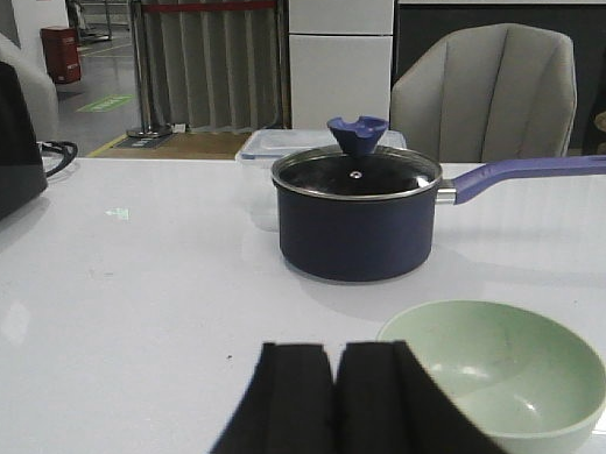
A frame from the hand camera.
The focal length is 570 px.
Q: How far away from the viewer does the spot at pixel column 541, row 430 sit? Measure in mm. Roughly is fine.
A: around 353 millimetres
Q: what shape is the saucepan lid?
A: The saucepan lid is round.
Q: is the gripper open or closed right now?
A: Nearly closed, small gap
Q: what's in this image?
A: A wrist or gripper camera view of a white table with a lidded dark blue saucepan, a pale green bowl and a clear plastic container, with a light-coloured chair behind it.
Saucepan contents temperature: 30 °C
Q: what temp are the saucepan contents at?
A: The saucepan contents are at 30 °C.
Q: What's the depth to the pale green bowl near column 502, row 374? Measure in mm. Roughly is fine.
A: around 396 millimetres
